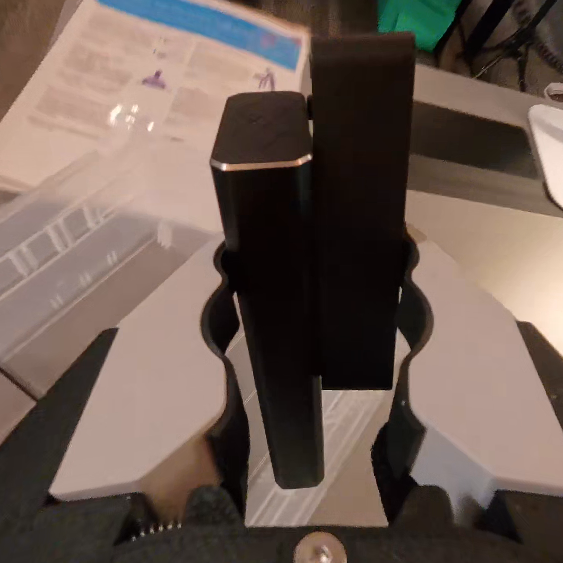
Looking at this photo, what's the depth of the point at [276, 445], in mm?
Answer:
162 millimetres, roughly.
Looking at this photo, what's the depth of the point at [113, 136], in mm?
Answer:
373 millimetres, roughly.
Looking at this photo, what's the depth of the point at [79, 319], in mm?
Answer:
314 millimetres, roughly.
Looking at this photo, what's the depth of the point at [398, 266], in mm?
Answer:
121 millimetres, roughly.
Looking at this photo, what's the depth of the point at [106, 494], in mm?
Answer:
65 millimetres, roughly.
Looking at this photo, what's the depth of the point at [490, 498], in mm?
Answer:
61 millimetres, roughly.
